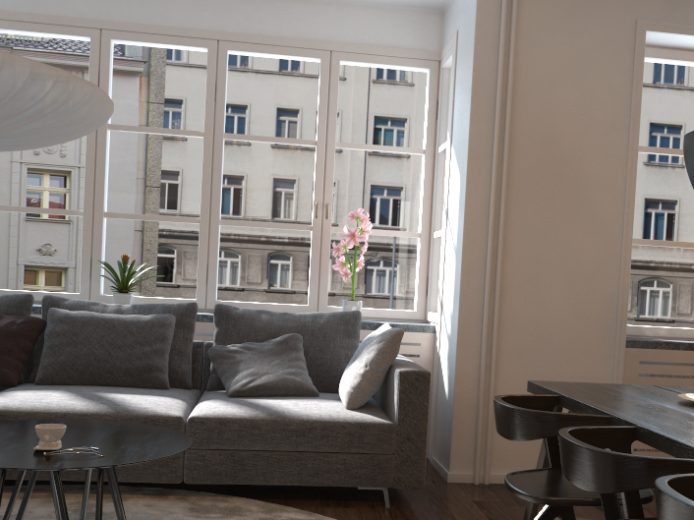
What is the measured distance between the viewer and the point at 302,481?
3.94m

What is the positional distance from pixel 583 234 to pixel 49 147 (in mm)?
59980

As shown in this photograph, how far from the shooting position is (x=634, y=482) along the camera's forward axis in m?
1.99

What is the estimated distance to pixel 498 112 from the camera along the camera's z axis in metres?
4.60

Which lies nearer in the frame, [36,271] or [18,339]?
[18,339]

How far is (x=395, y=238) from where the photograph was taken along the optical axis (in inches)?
2300

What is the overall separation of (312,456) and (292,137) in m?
56.9

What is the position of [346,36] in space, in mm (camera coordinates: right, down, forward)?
(2, -1387, 5540)

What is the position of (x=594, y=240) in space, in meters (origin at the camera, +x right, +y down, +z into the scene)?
(1.34, -0.11, 4.67)

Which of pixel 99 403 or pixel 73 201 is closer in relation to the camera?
pixel 99 403

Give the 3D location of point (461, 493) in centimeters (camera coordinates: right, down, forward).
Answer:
(58, 119, 432)

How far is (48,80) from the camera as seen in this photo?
8.96 ft

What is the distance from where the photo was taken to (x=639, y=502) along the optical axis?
8.03 ft

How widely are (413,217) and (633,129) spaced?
53.7 metres

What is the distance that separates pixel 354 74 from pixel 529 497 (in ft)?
191

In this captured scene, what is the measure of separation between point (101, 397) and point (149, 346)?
51 cm

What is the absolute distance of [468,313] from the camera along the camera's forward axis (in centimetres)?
460

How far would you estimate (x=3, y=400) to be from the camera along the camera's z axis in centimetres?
398

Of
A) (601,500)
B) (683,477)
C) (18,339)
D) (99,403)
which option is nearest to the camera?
(683,477)

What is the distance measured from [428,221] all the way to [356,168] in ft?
177

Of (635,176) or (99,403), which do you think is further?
(635,176)

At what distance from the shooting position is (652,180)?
5017cm

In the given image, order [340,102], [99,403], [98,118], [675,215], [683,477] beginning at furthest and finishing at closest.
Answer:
[340,102] → [675,215] → [99,403] → [98,118] → [683,477]
